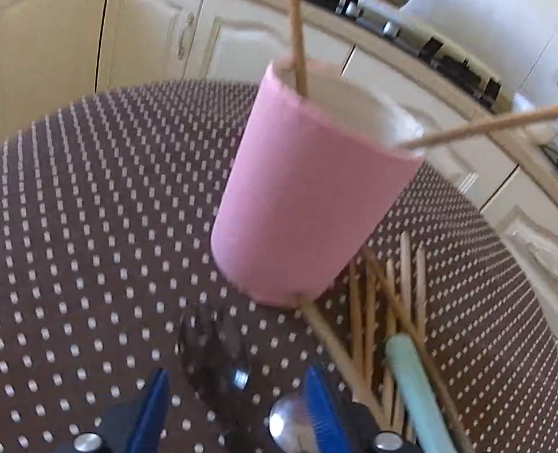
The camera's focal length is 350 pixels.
Q: Tell me the distance between the camera and the point at (295,154).
A: 14 centimeters
Q: Could you check which is nearer to the camera, the point at (199,63) or the point at (389,111)?
A: the point at (389,111)
Q: Determine whether the point at (423,208) is located at a distance greater than 20 centimeters from the camera.
A: yep
Q: Distance of the point at (143,111) from the lens?
A: 29 centimeters
